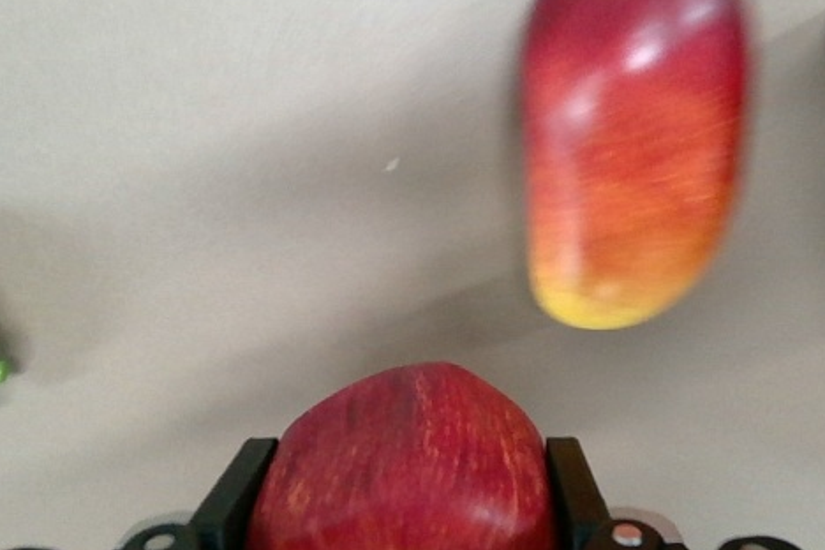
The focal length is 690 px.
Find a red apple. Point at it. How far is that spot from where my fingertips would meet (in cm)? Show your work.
Where the fingertips would meet: at (413, 468), depth ≈ 16.4 cm
Red apple: at (402, 512), depth ≈ 12.1 cm
Ahead = object depth - fingertip depth = 12.1 - 16.4 = -4.3 cm
Right of the fingertips ≈ 0.1 cm
Down from the fingertips ≈ -0.9 cm
Distance = sqrt(ahead^2 + right^2 + down^2) = sqrt((-4.3)^2 + 0.1^2 + (-0.9)^2) = 4.4 cm
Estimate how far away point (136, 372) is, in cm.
24.3
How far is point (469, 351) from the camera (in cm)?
24.8
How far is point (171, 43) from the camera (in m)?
0.213
